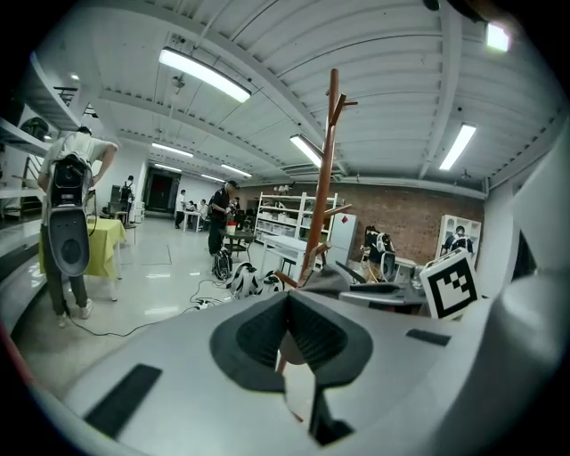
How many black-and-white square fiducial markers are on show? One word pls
One
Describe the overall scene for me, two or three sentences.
This is a fisheye view of a large indoor workspace with a white corrugated ceiling, strip lights and a shiny pale floor. A dark gripper is in the foreground with a brown wooden stand behind it. Several people are standing or sitting around tables and shelving further back.
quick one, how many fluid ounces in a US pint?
16 US fluid ounces
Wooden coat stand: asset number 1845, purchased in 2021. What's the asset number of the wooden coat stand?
1845
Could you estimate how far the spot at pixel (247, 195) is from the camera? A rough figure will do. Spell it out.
five hundred forty-eight centimetres
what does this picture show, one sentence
A wide-angle gripper-camera view of a busy workshop-style room with people, tables, shelves and a wooden coat stand.
